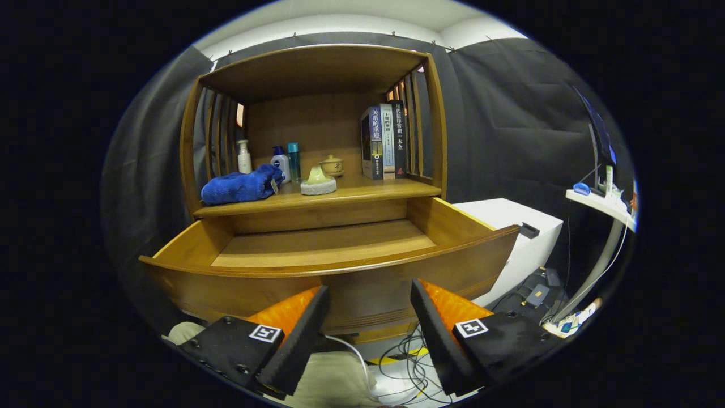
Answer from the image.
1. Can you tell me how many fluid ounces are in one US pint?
16 fluid ounces.
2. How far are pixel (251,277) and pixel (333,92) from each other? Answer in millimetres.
715 mm
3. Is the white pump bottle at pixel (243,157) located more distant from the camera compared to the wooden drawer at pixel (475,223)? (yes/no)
yes
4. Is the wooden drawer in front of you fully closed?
No, it's pulled open.
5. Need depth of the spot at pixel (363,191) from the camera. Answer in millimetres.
I'd estimate 368 mm.
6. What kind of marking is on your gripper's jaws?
Black-and-white square markers.
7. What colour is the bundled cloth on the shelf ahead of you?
The bundled cloth is blue.
